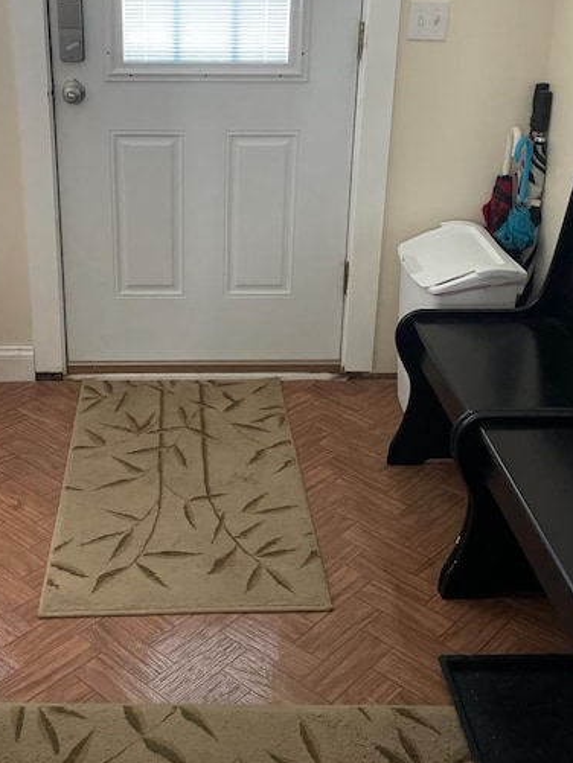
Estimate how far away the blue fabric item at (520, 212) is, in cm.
275.6
